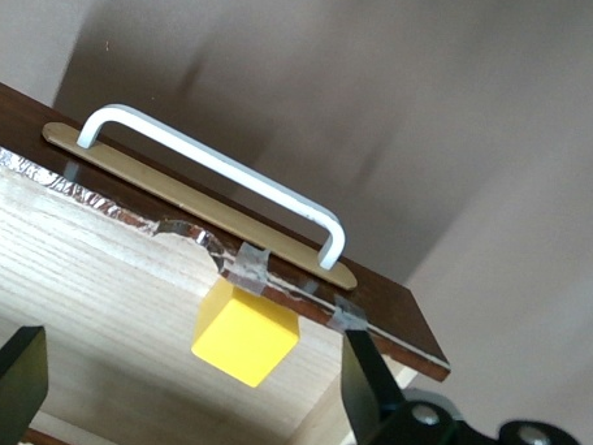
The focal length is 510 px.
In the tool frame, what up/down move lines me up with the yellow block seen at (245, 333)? Down: 2.4 inches
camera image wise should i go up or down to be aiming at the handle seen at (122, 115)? Up
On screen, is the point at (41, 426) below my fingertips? Yes
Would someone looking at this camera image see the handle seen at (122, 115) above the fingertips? Yes
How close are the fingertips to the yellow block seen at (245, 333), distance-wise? 5.7 inches
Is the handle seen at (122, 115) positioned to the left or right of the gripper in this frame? Left
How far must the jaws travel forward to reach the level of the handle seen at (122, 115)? 4.9 inches
